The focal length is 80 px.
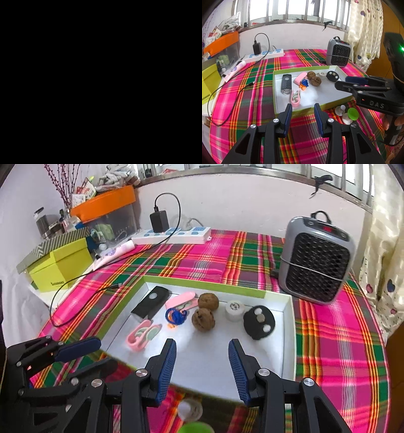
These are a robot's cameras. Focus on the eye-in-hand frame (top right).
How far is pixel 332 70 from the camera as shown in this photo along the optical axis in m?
0.266

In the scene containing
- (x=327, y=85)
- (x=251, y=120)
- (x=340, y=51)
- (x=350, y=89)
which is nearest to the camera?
(x=350, y=89)

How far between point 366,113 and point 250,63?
0.539m

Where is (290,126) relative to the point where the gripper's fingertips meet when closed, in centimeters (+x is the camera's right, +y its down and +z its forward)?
(-2.6, 5.1, 1.5)

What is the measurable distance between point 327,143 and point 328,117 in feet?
0.297

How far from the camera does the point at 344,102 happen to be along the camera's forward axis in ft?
0.608

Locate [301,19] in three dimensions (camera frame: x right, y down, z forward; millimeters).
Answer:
(-10, -501, 426)

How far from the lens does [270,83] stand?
23.3 centimetres

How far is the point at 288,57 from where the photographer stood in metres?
0.384

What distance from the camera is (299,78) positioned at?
8.84 inches

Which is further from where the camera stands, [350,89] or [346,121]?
[346,121]

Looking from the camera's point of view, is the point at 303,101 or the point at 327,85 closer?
the point at 303,101

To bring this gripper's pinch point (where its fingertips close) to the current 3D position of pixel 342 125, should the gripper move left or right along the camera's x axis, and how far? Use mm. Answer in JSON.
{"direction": "right", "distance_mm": 44}

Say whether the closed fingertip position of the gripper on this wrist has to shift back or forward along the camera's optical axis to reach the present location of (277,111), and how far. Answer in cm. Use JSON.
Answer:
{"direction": "forward", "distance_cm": 2.6}

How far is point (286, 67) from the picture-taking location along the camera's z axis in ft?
1.008

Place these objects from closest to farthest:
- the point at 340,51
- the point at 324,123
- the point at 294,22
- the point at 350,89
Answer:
the point at 324,123, the point at 350,89, the point at 340,51, the point at 294,22

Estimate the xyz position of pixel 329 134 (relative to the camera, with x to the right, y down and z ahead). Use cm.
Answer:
(2.6, 4.9, 6.3)

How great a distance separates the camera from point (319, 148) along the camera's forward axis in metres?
0.113

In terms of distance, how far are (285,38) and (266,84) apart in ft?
1.361

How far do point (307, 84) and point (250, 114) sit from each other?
177mm

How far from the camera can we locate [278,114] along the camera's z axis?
0.131 m

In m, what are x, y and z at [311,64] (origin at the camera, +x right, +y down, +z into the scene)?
(0.037, -0.097, 0.338)

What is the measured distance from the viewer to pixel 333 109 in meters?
0.181

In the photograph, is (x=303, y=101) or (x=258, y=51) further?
(x=258, y=51)

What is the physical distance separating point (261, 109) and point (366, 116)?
0.293m

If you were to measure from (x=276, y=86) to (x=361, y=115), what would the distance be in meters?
0.270

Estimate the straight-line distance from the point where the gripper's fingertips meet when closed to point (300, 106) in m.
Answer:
0.055
